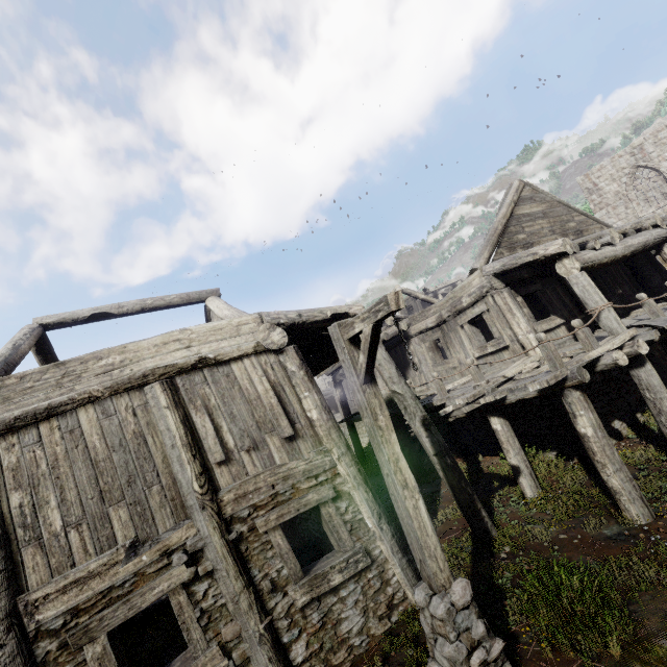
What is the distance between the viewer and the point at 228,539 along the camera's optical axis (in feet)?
16.7

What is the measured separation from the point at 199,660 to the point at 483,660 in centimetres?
359

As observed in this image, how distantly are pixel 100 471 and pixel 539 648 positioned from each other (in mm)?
6388

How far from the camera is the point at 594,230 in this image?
1337 centimetres

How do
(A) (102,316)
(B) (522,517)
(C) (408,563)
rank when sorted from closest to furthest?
(C) (408,563)
(B) (522,517)
(A) (102,316)

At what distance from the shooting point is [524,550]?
605 cm

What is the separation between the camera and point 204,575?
16.0 ft

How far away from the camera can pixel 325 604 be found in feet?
17.3

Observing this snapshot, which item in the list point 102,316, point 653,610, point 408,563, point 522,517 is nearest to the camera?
point 653,610

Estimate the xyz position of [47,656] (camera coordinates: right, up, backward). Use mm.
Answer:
(-3435, -3873, -4004)

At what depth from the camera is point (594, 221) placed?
1355cm

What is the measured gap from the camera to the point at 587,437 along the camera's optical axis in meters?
6.19

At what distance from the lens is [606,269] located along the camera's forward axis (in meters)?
12.4

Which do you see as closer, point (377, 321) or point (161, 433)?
point (377, 321)

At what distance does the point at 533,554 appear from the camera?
590 centimetres

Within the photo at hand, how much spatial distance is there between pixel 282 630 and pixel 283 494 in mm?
1808

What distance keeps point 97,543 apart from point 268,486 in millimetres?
2404

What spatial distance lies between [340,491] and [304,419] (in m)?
1.43

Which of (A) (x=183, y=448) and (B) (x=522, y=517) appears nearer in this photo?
(A) (x=183, y=448)

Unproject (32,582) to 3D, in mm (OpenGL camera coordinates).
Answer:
(-3786, -3130, -4199)

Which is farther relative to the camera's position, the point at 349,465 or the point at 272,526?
the point at 349,465

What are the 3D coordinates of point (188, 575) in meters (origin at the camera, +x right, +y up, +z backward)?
(-2.06, -3.43, -4.73)

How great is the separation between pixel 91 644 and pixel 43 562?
3.89 feet
